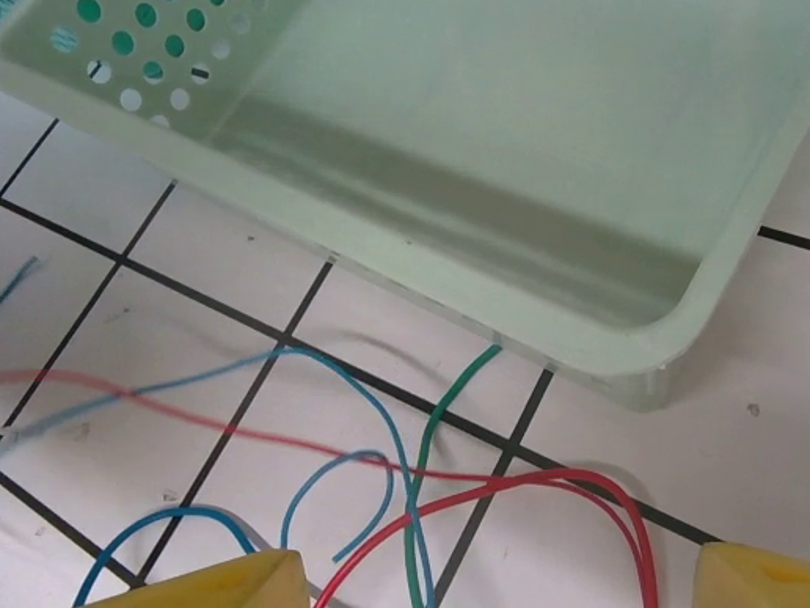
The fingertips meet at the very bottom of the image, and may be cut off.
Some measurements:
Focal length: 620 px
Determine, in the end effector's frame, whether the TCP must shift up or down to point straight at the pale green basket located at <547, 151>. Up.
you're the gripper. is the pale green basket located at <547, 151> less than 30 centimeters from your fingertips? Yes.
